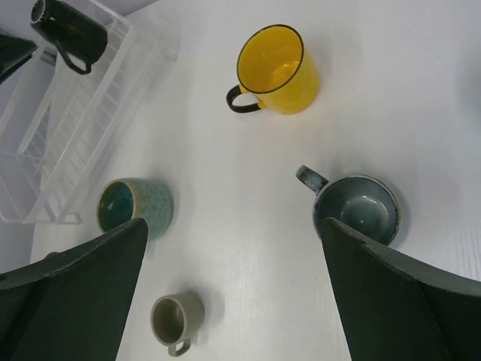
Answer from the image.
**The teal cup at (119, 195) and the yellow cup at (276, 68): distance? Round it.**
33 cm

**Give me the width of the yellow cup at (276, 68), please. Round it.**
10 cm

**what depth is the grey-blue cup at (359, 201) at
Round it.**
34 cm

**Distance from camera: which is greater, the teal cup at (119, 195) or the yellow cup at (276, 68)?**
The teal cup

